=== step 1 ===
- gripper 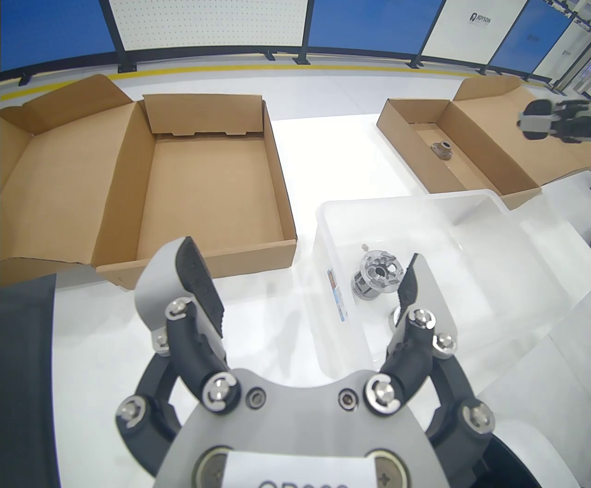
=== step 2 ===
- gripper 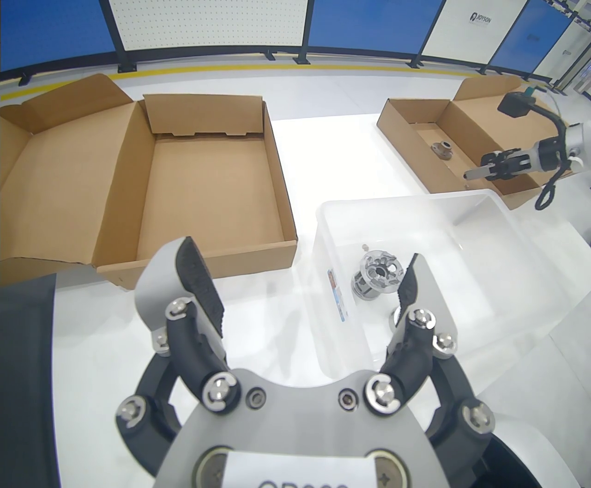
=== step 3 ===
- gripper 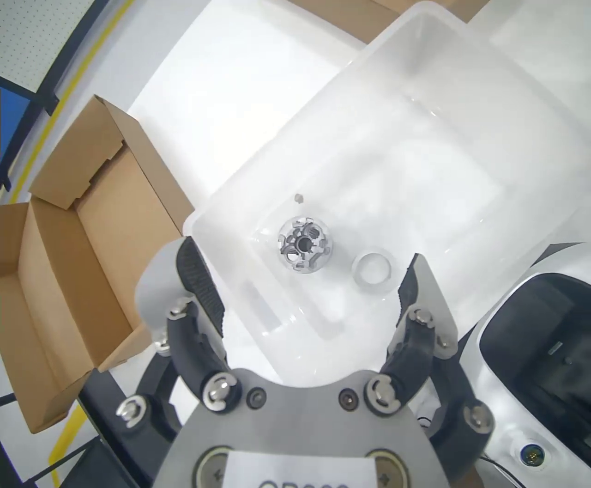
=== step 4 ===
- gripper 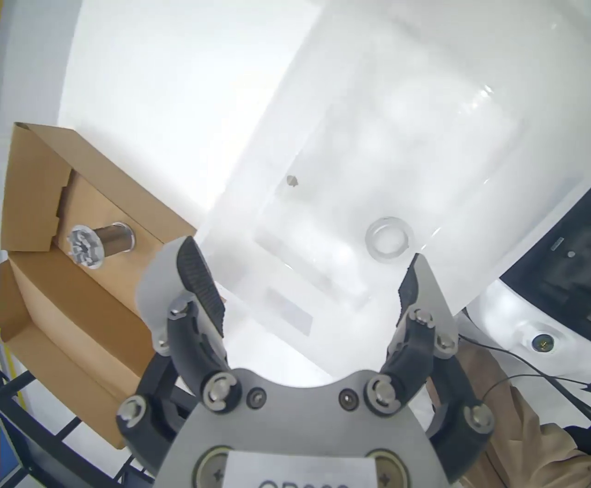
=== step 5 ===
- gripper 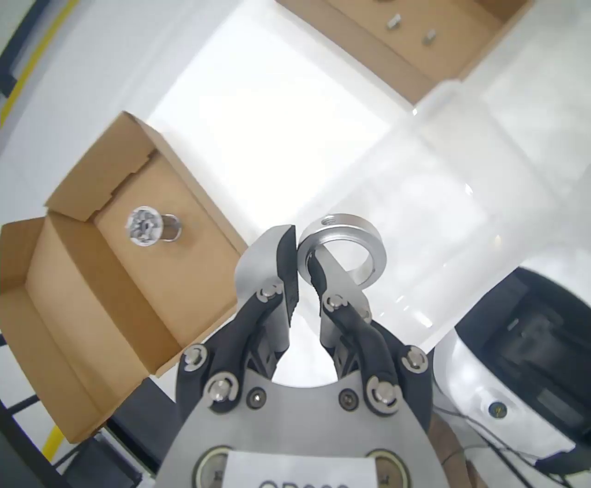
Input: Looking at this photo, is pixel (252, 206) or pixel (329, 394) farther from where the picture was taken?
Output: Pixel (252, 206).
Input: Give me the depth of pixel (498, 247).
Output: Approx. 11.7 inches.
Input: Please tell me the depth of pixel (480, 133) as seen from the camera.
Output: Approx. 10.0 inches.
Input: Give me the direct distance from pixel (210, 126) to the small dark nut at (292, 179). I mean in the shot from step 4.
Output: Approx. 4.2 inches.
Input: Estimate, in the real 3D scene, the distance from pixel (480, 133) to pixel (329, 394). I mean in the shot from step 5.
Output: Approx. 13.5 inches.
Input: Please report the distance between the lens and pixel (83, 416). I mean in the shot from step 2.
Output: Approx. 8.4 inches.
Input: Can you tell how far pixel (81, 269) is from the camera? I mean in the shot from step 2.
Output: Approx. 11.3 inches.
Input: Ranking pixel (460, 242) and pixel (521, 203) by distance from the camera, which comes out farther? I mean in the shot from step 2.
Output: Pixel (521, 203).
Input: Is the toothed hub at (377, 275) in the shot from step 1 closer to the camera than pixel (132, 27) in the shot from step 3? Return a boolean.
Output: True
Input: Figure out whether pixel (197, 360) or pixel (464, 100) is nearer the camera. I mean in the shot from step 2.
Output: Pixel (197, 360).
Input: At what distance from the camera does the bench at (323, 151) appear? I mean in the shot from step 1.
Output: Approx. 17.8 inches.
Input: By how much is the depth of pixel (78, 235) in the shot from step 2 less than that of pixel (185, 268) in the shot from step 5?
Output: 4.9 inches.
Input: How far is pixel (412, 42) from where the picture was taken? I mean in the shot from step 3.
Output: Approx. 7.6 inches.
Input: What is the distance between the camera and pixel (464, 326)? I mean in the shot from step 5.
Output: Approx. 22.6 inches.
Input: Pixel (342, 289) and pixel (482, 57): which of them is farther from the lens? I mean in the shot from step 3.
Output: Pixel (342, 289).
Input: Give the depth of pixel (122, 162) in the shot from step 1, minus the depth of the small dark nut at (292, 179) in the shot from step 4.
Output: 2.6 inches.
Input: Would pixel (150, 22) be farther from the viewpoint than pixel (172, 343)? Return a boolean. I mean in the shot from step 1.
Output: True
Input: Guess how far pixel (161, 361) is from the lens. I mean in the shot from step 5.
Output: Approx. 13.3 inches.
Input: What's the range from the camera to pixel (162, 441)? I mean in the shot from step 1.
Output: Approx. 2.4 inches.
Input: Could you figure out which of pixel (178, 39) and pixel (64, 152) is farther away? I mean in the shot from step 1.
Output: Pixel (178, 39).
